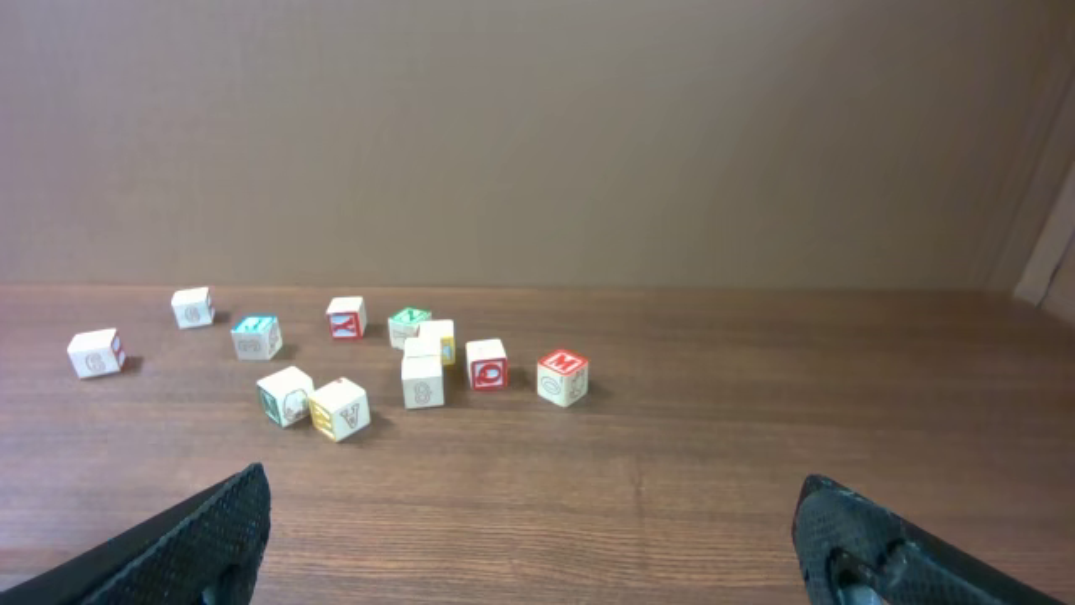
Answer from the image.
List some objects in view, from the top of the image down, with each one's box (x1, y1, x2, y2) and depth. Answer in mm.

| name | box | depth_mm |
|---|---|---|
| white letter block | [171, 287, 215, 329] | 536 |
| white letter block | [326, 296, 366, 339] | 513 |
| white letter block | [388, 308, 432, 350] | 491 |
| white letter block | [232, 316, 282, 361] | 480 |
| white letter block | [418, 319, 455, 366] | 477 |
| white letter block | [67, 328, 126, 378] | 457 |
| white letter block | [403, 338, 440, 360] | 450 |
| white letter block | [465, 339, 509, 390] | 438 |
| white letter block | [536, 350, 590, 407] | 415 |
| white letter block | [401, 355, 445, 410] | 413 |
| white letter block | [257, 366, 314, 427] | 394 |
| white letter block | [309, 378, 371, 442] | 379 |

